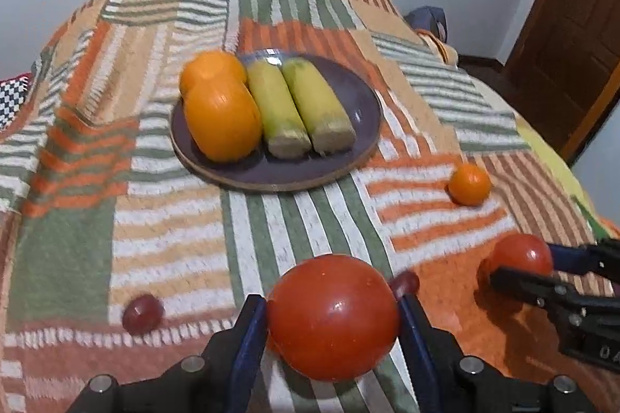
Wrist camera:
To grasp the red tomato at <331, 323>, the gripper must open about 4.6 centimetres.
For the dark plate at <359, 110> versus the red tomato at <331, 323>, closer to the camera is the red tomato.
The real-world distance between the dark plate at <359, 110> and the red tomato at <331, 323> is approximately 24.1 centimetres.
